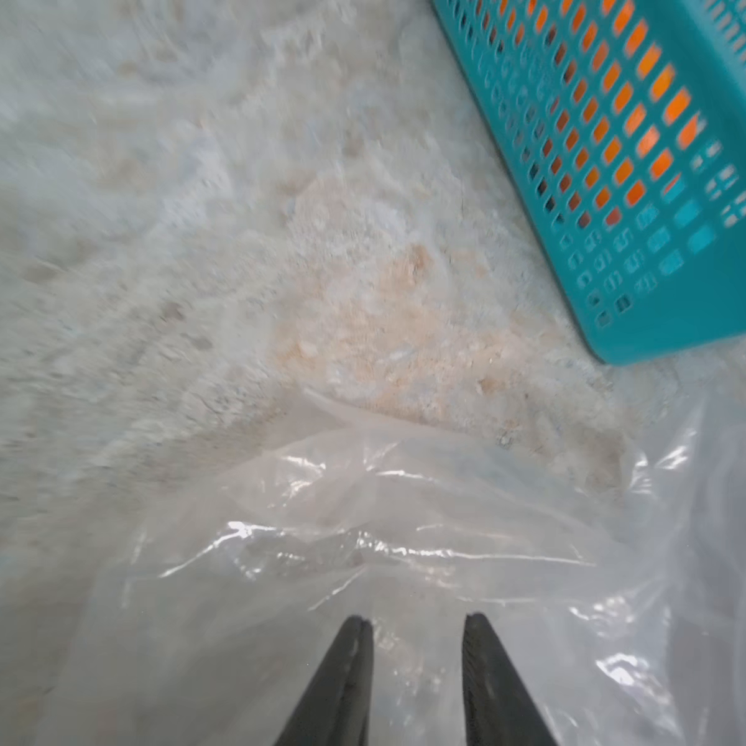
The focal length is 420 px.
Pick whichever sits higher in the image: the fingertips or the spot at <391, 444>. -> the spot at <391, 444>
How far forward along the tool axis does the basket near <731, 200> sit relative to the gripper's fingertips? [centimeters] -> 8.6
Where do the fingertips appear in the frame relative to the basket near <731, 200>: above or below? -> below
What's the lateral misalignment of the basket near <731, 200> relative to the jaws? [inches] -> right 4.1
